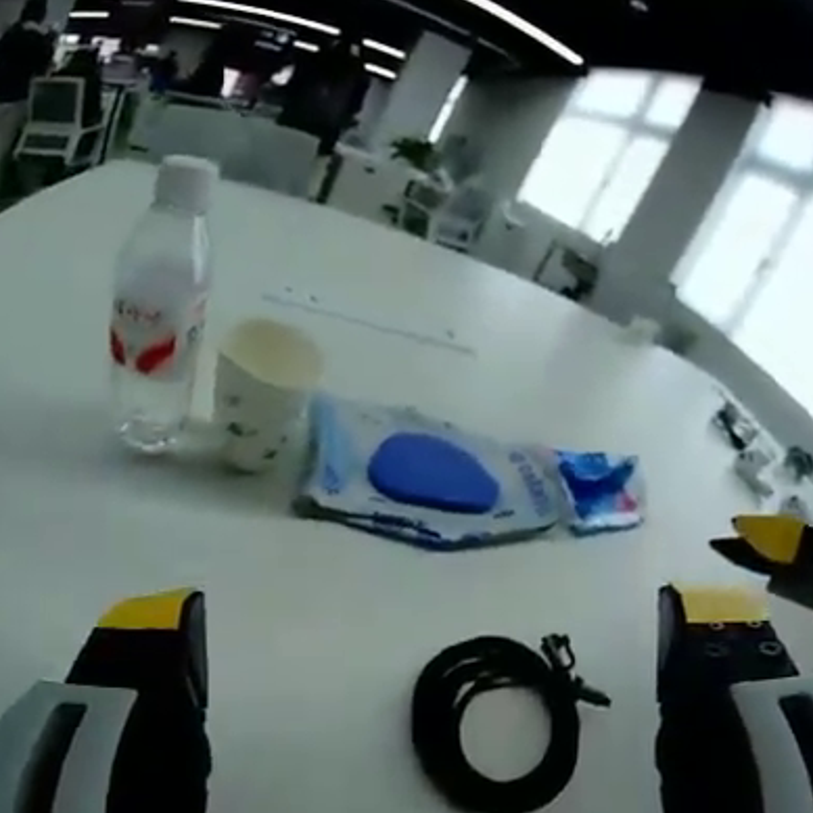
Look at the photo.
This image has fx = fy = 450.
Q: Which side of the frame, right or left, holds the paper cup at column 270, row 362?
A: Left.
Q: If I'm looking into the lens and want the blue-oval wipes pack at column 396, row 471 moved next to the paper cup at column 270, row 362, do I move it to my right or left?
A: Right.
